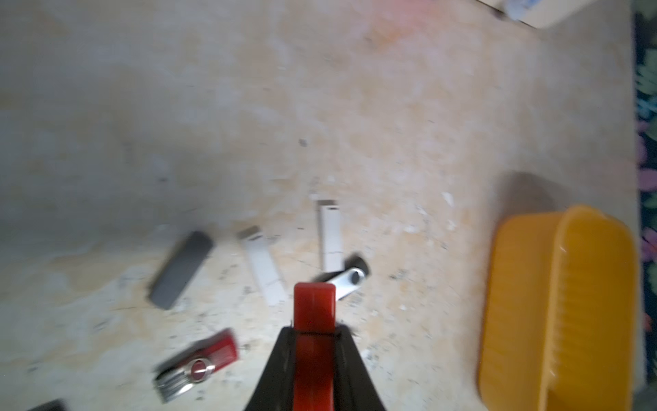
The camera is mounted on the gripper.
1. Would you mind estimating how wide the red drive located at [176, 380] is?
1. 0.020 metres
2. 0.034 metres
1.
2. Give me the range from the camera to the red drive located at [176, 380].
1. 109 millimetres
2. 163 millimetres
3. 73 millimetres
2.
